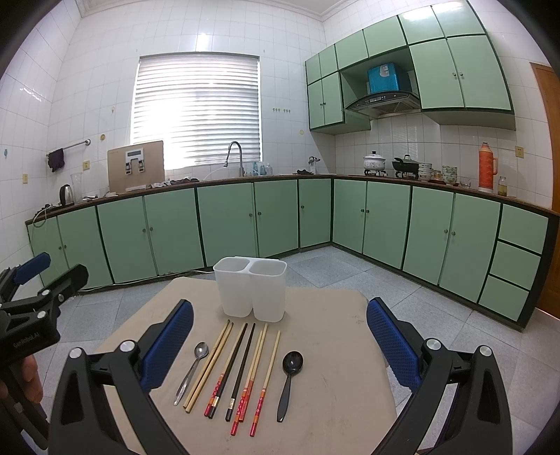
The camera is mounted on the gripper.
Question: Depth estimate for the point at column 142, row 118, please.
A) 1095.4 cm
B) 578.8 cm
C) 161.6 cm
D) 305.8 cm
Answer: C

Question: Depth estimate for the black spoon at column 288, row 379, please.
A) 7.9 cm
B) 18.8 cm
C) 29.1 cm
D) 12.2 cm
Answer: C

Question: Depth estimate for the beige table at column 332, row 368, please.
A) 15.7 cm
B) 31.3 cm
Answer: B

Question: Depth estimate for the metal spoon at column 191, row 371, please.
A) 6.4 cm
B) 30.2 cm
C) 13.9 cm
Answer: B

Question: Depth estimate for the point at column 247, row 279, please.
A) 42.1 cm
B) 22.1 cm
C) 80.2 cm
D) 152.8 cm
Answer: A

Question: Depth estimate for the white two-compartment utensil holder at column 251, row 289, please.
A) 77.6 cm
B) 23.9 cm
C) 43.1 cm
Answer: C

